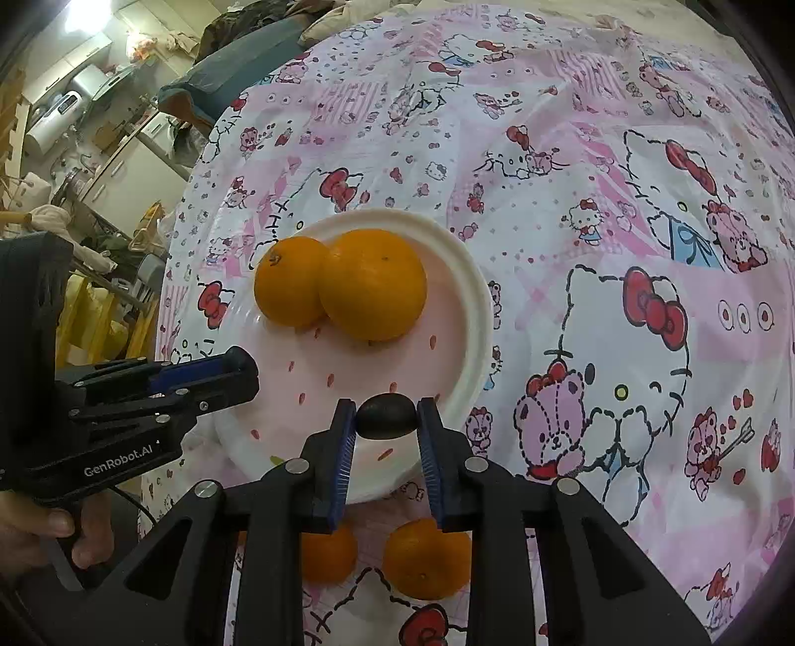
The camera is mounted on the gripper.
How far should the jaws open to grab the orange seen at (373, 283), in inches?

2.4 inches

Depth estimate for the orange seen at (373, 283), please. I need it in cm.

15.4 centimetres

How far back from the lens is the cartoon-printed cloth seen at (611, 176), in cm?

15.1 centimetres

